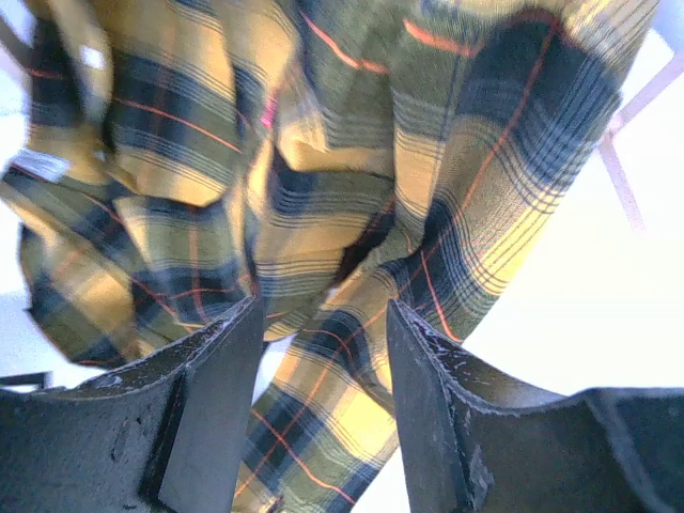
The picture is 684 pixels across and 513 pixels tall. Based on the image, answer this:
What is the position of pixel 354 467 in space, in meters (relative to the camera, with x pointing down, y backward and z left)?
(0.177, -0.355, -0.012)

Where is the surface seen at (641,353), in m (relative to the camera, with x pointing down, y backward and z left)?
(0.097, -0.429, -0.312)

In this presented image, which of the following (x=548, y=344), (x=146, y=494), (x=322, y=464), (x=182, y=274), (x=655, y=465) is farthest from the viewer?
(x=548, y=344)

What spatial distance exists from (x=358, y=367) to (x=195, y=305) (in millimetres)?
138

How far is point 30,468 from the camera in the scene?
42 millimetres

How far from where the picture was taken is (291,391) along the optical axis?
0.383 m

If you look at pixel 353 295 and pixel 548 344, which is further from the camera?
pixel 548 344

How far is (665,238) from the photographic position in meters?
0.478

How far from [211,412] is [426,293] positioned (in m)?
0.146

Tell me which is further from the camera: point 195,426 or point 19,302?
point 19,302

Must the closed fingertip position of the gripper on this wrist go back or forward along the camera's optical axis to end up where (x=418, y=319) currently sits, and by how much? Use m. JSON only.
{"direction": "back", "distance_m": 0.031}

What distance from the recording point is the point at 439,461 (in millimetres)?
63

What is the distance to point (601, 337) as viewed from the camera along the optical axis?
433 mm

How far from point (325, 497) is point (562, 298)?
31.4 cm

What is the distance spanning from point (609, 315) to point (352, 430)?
0.993 ft

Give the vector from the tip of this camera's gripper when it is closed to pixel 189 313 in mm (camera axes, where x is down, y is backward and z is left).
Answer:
(25, -187, 123)

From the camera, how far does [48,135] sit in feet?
1.127

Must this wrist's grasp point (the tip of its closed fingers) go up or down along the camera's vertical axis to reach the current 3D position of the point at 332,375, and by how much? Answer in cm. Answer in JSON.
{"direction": "down", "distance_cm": 7.9}

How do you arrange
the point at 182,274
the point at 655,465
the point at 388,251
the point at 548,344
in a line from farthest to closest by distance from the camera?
the point at 548,344 → the point at 182,274 → the point at 388,251 → the point at 655,465

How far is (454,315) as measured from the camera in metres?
0.203

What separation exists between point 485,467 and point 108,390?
6.0 cm

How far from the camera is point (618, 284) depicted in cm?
45.5

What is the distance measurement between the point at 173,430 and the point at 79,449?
0.020 m

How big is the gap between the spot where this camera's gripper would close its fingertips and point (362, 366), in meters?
0.168

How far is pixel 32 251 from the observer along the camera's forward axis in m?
0.433

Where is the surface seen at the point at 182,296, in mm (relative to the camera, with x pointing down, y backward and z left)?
(29, -328, 124)
